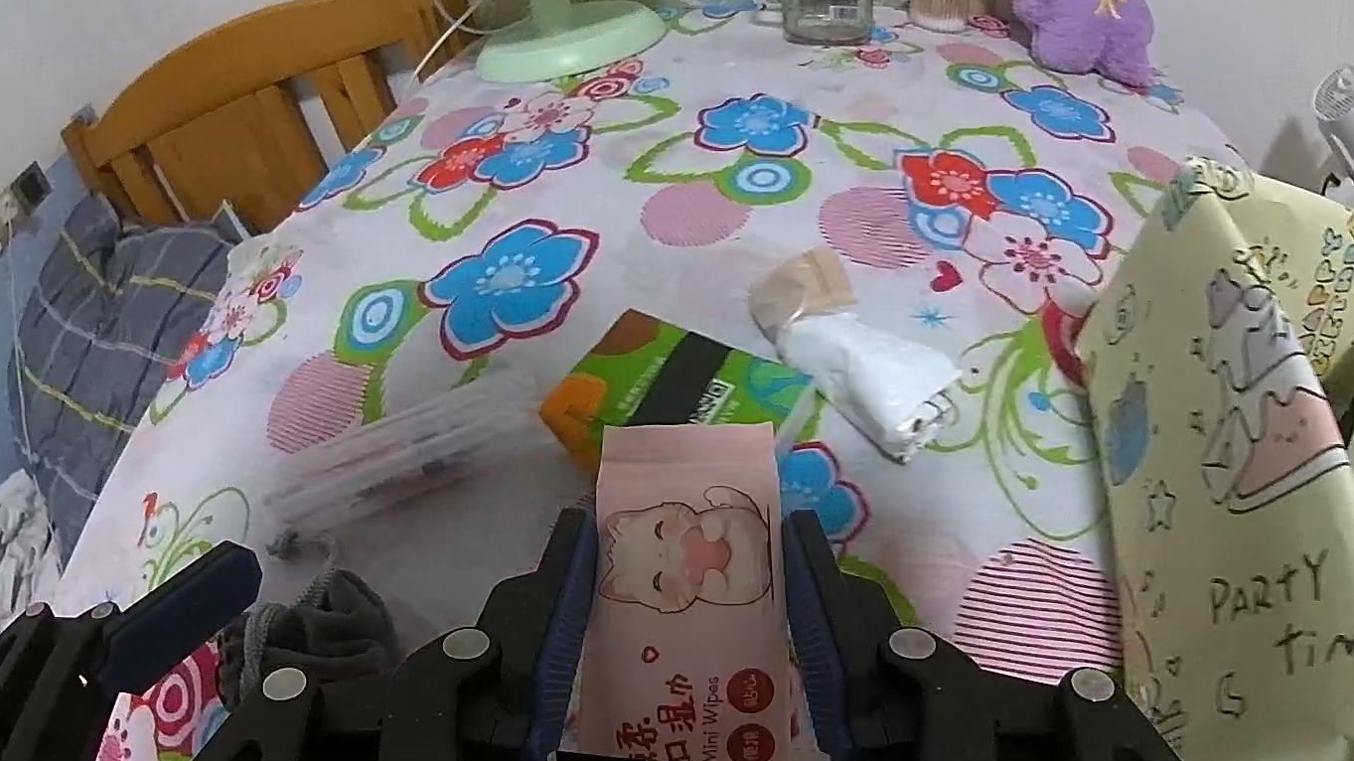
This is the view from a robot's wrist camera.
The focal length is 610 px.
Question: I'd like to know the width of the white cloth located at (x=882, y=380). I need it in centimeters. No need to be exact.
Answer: About 3 cm

